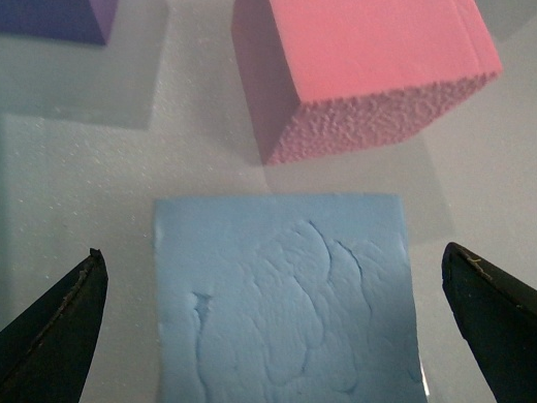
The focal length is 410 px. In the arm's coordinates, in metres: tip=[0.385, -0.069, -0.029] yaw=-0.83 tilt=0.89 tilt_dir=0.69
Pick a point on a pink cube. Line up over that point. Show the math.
Pink cube: pixel (360, 21)
Where the gripper would land: (262, 248)
Error right in the image ≈ 0.026 m
Error up in the image ≈ 0.060 m
Image right, in the arm's axes = (cos(yaw), sin(yaw)) = (cos(-0.83), sin(-0.83)) = (0.675, -0.738)
Image up, in the arm's axes = (-sin(yaw), cos(yaw)) = (0.738, 0.675)
Move = error right × image right + error up × image up = 0.026 × (0.675, -0.738) + 0.060 × (0.738, 0.675) = (0.062, 0.021) m
Target = tip + move = (0.385, -0.069) + (0.062, 0.021) = (0.447, -0.048) m
Length of the move = √(0.062² + 0.021²) = 0.065 m
Lined up before the move (within 0.02 m)? 0.065 ≥ 0.02, so no
